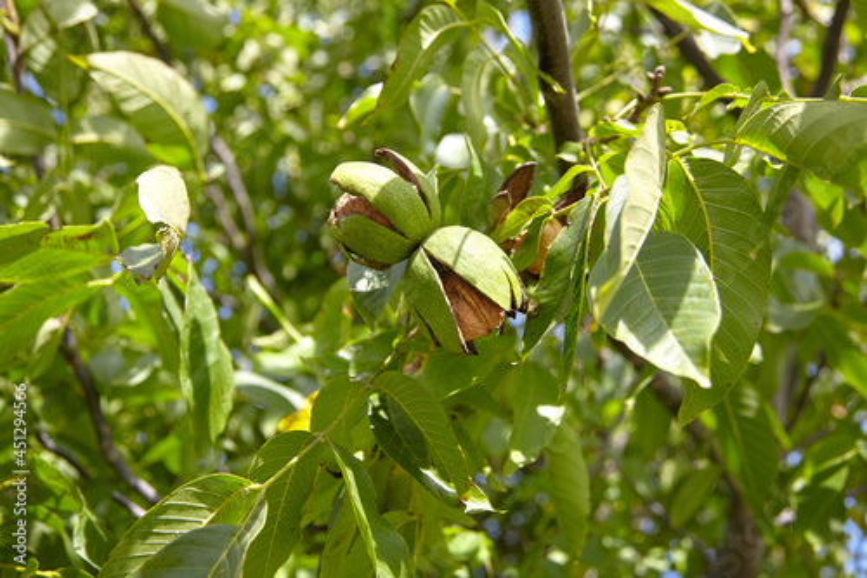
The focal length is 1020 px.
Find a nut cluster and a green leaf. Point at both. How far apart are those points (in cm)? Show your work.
Nut cluster: pixel (434, 252), depth ≈ 40.5 cm
Green leaf: pixel (729, 262), depth ≈ 39.5 cm
Difference in the image plane ≈ 11.4 cm
Depth difference = 40.5 - 39.5 = 1.0 cm
Total distance = sqrt(difference in the image plane^2 + depth difference^2) = sqrt(11.4^2 + 1.0^2) = 11.4 cm
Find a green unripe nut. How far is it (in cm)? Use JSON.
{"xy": [462, 287], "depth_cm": 40.1}
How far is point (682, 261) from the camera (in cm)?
35.2
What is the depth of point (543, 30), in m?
0.479
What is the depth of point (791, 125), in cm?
38.0
